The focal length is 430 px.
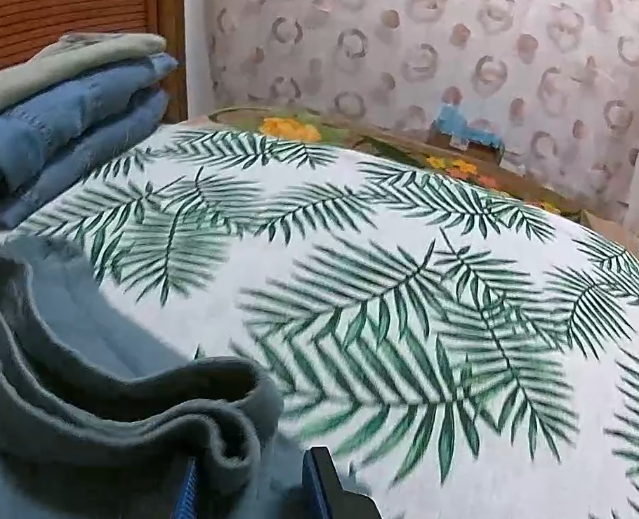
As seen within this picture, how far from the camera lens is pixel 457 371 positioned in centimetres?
20.7

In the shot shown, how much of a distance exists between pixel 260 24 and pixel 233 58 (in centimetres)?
23.9

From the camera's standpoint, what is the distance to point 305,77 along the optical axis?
6.639 feet

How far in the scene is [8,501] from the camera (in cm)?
10.9

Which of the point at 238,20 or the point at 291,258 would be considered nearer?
the point at 291,258

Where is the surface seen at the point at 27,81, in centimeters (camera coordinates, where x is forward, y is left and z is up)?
(30.0, 23.3, 16.7)

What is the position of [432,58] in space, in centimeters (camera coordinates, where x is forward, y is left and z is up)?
(179.6, -51.9, 90.2)

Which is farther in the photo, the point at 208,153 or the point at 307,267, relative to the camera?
the point at 208,153

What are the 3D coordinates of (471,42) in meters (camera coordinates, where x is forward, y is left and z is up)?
(1.701, -0.678, 0.964)

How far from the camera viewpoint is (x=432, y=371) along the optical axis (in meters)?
0.205

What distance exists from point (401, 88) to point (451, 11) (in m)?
0.451

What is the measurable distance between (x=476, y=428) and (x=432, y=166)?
116.5 centimetres

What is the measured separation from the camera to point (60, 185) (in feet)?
1.082

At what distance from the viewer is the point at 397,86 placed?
6.274 feet

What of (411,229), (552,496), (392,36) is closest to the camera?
(552,496)

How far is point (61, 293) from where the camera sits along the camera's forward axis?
7.90 inches

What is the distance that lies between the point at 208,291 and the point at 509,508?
0.600 ft

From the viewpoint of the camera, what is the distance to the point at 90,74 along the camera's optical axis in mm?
360

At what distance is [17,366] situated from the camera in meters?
0.133

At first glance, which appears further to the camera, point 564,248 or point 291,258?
point 564,248

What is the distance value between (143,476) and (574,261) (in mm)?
345

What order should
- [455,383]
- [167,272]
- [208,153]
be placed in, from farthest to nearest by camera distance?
1. [208,153]
2. [167,272]
3. [455,383]

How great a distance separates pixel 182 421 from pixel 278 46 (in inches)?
84.95
